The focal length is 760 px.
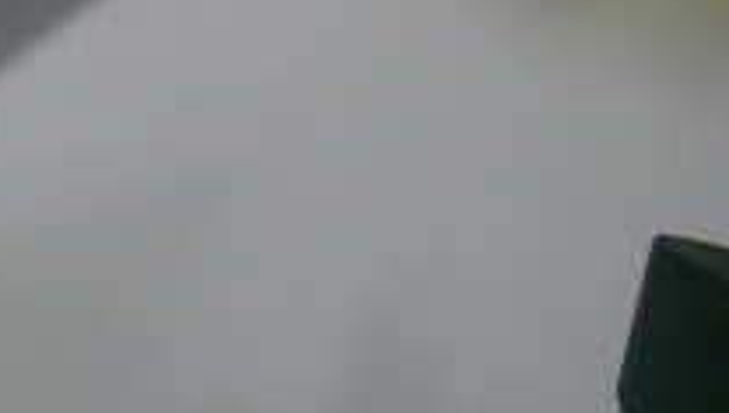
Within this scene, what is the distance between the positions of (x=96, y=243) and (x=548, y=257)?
104 millimetres

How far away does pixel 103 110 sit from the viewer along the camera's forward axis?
0.197 metres

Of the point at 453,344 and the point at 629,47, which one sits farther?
the point at 629,47

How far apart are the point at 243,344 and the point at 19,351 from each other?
0.048 m

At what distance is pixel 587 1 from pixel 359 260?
0.389ft

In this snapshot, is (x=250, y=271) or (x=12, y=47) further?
(x=12, y=47)

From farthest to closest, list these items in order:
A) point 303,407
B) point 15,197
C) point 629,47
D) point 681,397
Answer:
point 629,47 → point 15,197 → point 303,407 → point 681,397

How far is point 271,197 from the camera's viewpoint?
18.6 cm

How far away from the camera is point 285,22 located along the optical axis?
0.743 feet

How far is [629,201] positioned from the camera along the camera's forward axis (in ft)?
0.653

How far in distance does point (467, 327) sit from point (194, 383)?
0.060 metres

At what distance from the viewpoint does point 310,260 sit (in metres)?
0.175

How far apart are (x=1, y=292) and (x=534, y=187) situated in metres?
0.129

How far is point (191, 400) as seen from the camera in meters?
0.150

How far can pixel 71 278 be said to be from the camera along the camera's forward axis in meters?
0.163

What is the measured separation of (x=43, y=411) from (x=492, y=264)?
10.4cm

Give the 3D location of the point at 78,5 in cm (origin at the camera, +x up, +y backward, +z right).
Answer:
(6.0, -22.1, -8.5)

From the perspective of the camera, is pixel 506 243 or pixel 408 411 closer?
pixel 408 411

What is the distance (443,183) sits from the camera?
19.5 centimetres

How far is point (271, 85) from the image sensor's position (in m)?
0.210

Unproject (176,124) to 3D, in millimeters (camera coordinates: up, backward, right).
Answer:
(22, -197, -49)

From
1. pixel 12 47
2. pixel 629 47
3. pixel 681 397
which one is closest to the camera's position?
pixel 681 397

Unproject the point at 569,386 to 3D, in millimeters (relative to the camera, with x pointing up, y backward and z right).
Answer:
(-38, -164, 41)
